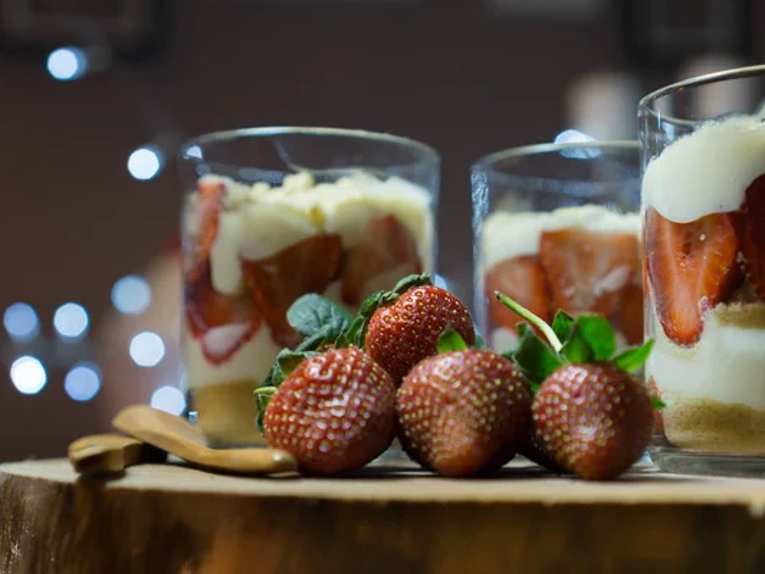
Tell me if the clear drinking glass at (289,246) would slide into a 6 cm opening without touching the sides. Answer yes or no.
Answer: no
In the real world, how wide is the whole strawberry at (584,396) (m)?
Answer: 0.032
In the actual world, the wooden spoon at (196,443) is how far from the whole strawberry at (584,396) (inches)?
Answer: 4.3
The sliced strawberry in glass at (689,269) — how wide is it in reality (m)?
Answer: 0.024
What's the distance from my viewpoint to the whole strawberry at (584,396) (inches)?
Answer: 13.9
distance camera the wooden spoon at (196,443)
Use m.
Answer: 0.394
